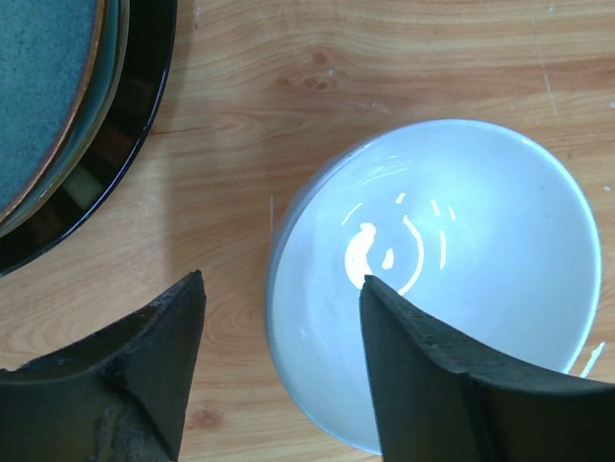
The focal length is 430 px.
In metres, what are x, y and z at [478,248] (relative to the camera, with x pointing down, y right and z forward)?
(0.007, 0.071, 0.181)

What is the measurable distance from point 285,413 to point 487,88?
0.602ft

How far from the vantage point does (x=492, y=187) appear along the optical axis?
16.1cm

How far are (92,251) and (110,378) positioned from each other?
0.430 feet

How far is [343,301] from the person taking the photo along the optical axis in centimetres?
18.9

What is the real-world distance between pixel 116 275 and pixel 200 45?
0.105 metres

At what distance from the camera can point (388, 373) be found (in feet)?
0.358

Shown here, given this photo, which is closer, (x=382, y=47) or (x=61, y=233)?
(x=61, y=233)

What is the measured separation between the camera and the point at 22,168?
4.70 inches

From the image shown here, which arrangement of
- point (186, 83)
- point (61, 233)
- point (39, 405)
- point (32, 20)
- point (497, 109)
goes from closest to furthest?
point (39, 405) → point (32, 20) → point (61, 233) → point (186, 83) → point (497, 109)

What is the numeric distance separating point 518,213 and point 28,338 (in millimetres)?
212

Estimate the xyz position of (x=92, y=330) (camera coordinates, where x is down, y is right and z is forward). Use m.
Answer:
(0.045, -0.098, 0.187)

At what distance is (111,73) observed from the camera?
5.41 inches

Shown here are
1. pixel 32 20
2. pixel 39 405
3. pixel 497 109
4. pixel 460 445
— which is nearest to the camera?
pixel 39 405

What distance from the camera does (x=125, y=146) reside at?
0.151 m

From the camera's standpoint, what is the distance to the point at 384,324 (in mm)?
112

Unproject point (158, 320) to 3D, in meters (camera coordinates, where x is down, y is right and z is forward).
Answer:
(0.021, -0.035, 0.097)

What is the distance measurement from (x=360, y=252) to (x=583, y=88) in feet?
0.439

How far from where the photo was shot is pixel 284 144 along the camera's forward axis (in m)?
0.186

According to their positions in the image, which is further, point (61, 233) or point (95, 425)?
point (61, 233)

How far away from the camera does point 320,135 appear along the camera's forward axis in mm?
189

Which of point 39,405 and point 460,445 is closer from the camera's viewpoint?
point 39,405

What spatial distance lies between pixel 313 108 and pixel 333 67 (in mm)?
19
